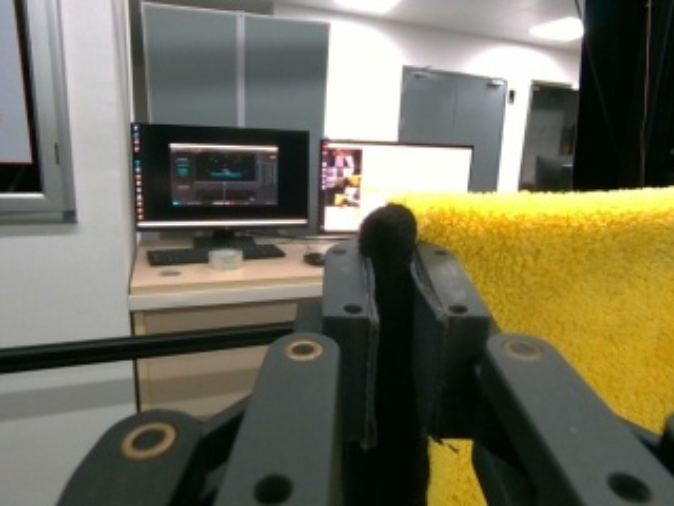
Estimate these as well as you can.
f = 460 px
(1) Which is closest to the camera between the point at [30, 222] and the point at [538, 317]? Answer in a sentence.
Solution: The nearer one is the point at [538, 317].
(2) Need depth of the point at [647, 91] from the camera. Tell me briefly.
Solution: 121.0 cm from the camera.
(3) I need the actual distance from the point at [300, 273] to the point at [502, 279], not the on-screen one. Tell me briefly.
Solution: 125.5 cm or so.
